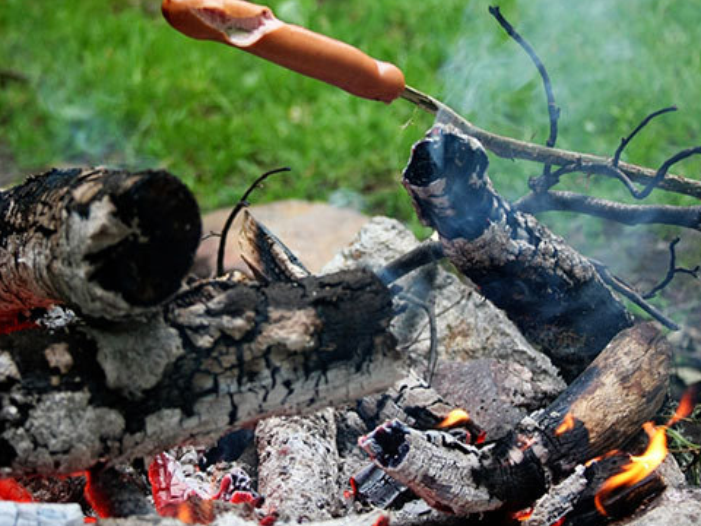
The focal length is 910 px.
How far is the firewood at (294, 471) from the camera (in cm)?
232.6
